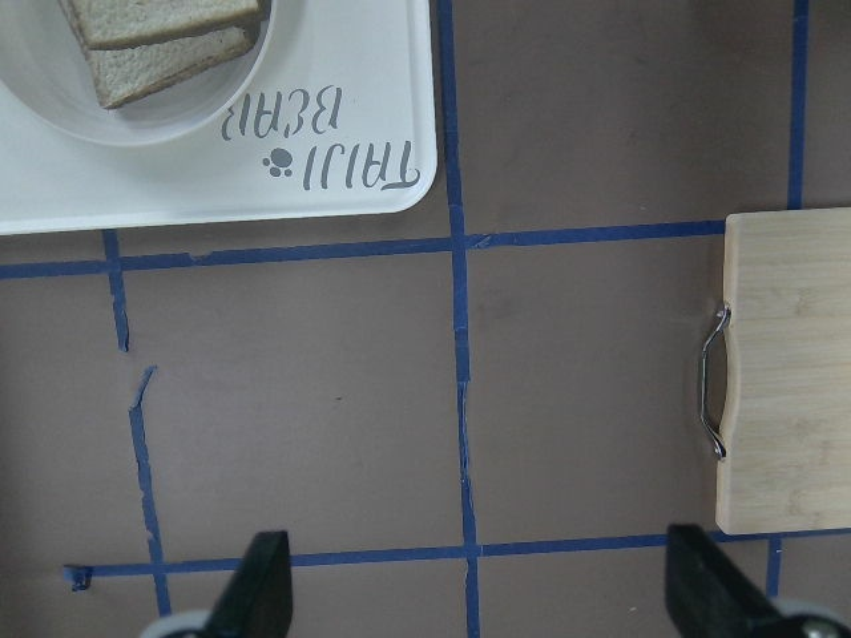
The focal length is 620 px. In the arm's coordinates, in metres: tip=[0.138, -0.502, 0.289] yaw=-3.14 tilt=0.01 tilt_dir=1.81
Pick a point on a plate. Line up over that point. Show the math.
Plate: at (43, 63)
Spot straight below the gripper: (444, 349)
Offset right in the image: about -0.268 m
Offset up in the image: about 0.204 m
Image right, in the arm's axes = (cos(yaw), sin(yaw)) = (cos(-3.14), sin(-3.14)) = (-1.000, -0.002)
Image up, in the arm's axes = (-sin(yaw), cos(yaw)) = (0.002, -1.000)
Move = offset right * image right + offset up * image up = -0.268 * (-1.000, -0.002) + 0.204 * (0.002, -1.000) = (0.268, -0.203) m
Goal = tip + move = (0.138, -0.502) + (0.268, -0.203) = (0.406, -0.705) m
Distance to move = sqrt(0.268^2 + (-0.203)^2) = 0.336 m
Lined up before moving (within 0.02 m)? 0.336 >= 0.02, so no
